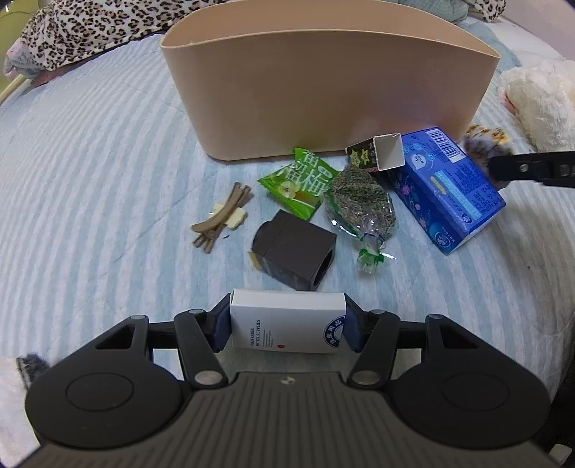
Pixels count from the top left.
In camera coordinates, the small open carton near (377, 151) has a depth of 17 cm.
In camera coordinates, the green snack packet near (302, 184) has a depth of 20 cm.
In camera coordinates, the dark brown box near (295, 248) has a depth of 15 cm.
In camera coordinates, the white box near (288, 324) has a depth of 12 cm.
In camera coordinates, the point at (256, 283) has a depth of 17 cm.
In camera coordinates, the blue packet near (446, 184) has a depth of 16 cm.
